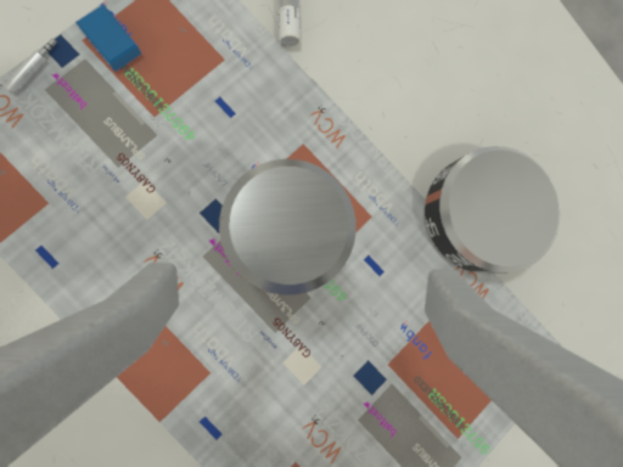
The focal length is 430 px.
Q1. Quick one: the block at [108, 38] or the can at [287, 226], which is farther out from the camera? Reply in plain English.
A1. Out of the can at [287, 226] and the block at [108, 38], the one further from the camera is the block.

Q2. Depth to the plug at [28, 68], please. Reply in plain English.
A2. The distance between the camera and the plug at [28, 68] comes out to 27.9 cm.

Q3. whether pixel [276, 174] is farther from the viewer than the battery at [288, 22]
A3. No.

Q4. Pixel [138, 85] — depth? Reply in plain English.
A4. The distance from the camera to pixel [138, 85] is 29.4 cm.

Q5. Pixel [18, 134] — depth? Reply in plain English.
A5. The estimated depth of pixel [18, 134] from the camera is 28.1 cm.

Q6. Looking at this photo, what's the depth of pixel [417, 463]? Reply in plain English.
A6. The picture puts pixel [417, 463] at a depth of 29.3 cm.

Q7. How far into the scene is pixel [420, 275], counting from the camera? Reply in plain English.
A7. Seen from the camera, pixel [420, 275] lies at a depth of 30.7 cm.

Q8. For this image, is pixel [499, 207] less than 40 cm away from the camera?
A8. Yes.

